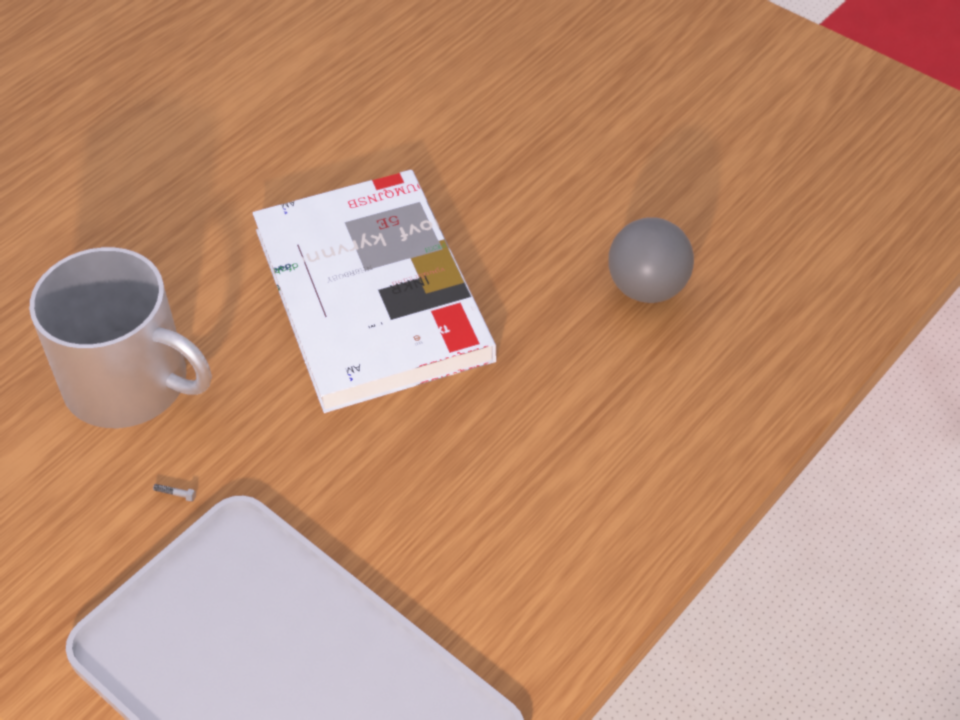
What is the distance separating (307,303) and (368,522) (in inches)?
7.15

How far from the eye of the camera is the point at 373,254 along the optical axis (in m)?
1.126

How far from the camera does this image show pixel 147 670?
939 mm

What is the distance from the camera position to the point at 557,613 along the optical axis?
960mm

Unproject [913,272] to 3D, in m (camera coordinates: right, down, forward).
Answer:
(0.321, -0.065, 1.131)

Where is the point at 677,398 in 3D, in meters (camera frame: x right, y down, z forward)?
(0.138, 0.027, 1.063)

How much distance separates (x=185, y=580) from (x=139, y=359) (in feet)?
0.495

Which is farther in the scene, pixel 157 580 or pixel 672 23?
pixel 672 23

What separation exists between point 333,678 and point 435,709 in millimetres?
66

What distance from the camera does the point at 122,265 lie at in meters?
1.051

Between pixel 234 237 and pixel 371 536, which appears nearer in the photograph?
pixel 371 536

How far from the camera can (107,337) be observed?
1.103m

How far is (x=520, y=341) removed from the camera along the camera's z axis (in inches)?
43.22

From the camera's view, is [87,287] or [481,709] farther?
[87,287]

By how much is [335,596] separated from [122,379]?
207mm

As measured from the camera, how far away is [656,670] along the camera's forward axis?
195.5cm

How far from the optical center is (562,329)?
1104 millimetres
